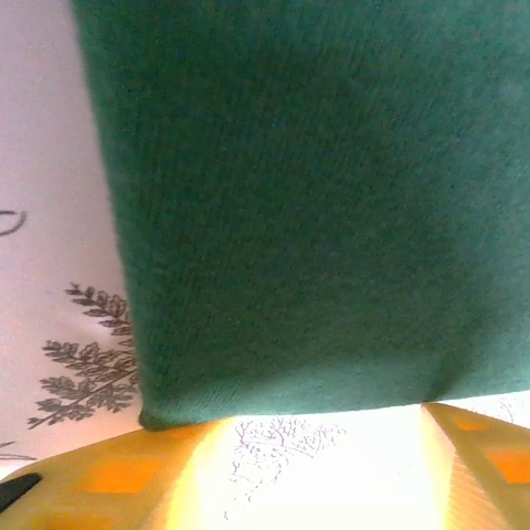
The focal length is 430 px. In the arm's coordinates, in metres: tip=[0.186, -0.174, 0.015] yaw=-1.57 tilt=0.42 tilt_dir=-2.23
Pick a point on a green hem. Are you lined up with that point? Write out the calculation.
Green hem: pixel (321, 381)
Going straight down, the gripper lands at: (316, 407)
Error right in the image ≈ 0.001 m
Error up in the image ≈ 0.011 m
Image right, in the arm's axes = (cos(yaw), sin(yaw)) = (cos(-1.57), sin(-1.57)) = (0.001, -1.000)
Image up, in the arm's axes = (-sin(yaw), cos(yaw)) = (1.000, 0.001)
Move = error right × image right + error up × image up = 0.001 × (0.001, -1.000) + 0.011 × (1.000, 0.001) = (0.011, -0.001) m
Target = tip + move = (0.186, -0.174) + (0.011, -0.001) = (0.197, -0.175) m
Distance to move = √(0.011² + (-0.001)²) = 0.011 m
Lined up (within 0.02 m)? 0.011 < 0.02, so yes
